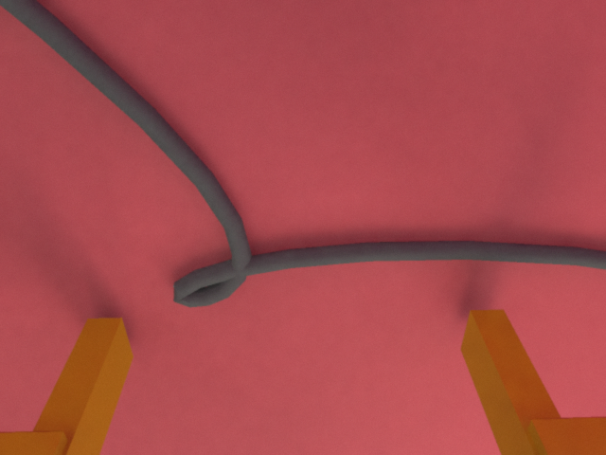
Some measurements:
Is the gripper more to the left than the spot at pixel (597,341) is? (Y/N)
Answer: Y.
How far across, left or right, is the spot at pixel (604,62) from the jaws (inches)? A rough figure will do.
Answer: right by 3
how far r the fingers from the spot at pixel (301,31)
(Unit: inches) A rough figure will do. Digits only.
Answer: 3
